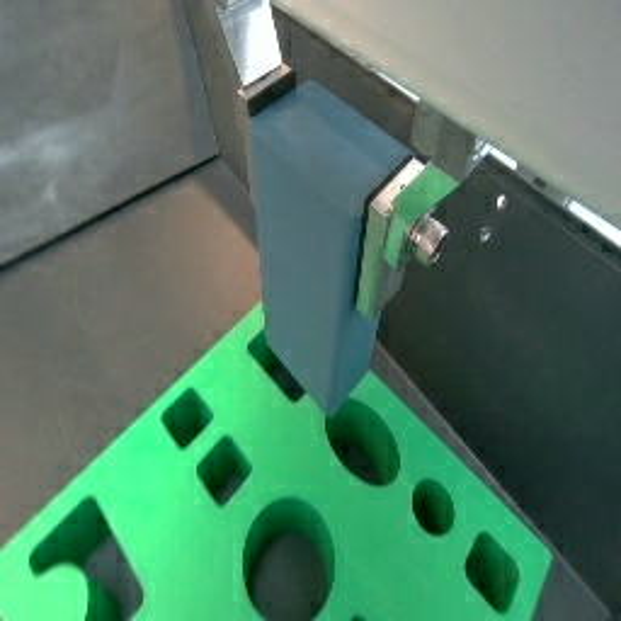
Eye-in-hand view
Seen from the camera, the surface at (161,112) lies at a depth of 17.6 in.
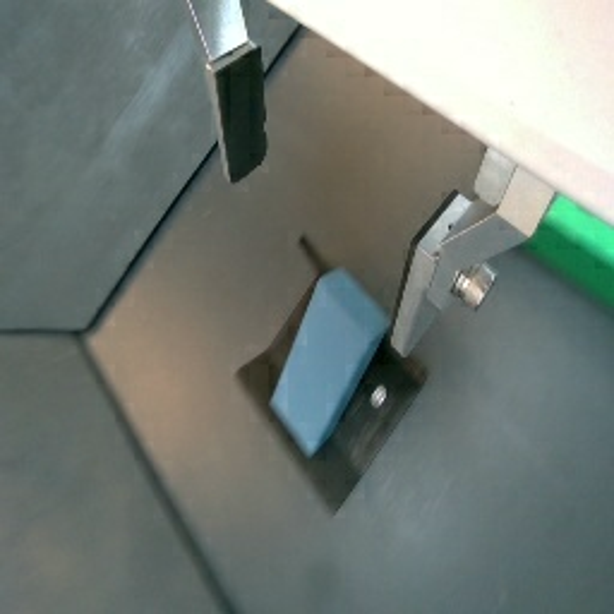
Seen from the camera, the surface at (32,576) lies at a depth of 11.6 in.
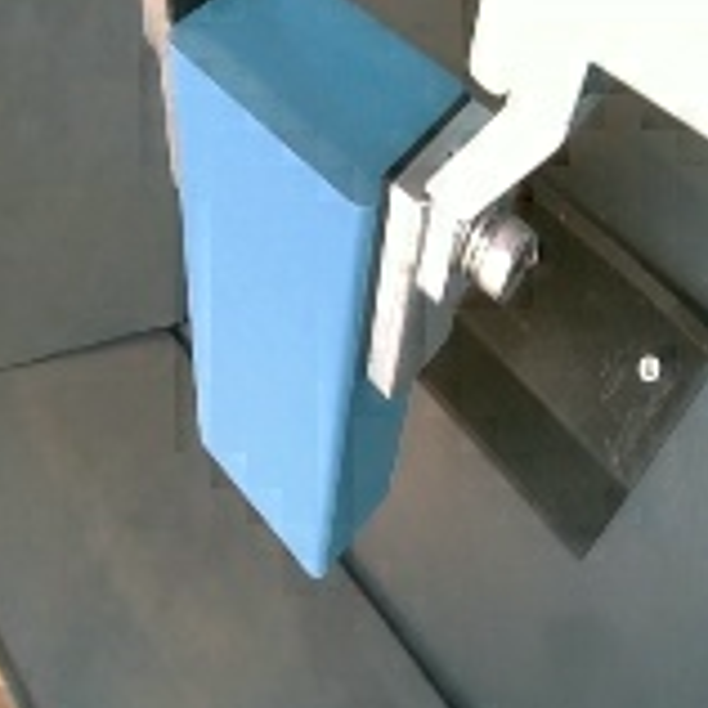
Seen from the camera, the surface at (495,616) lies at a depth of 16.9 in.
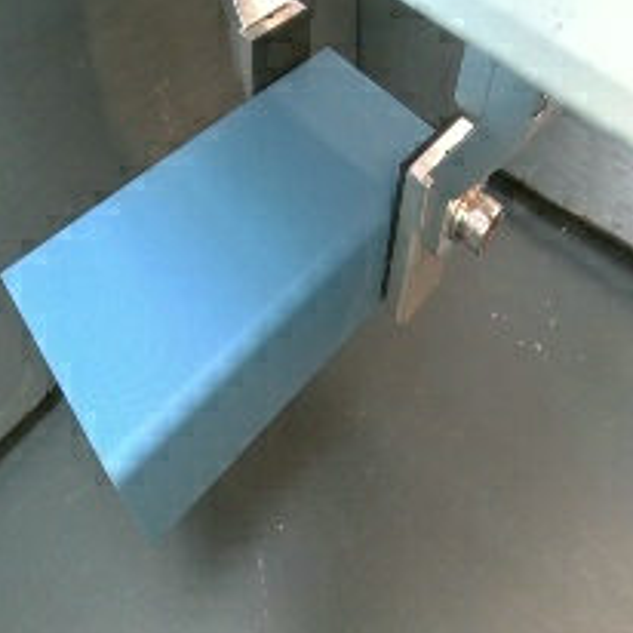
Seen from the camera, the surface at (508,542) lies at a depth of 6.3 in.
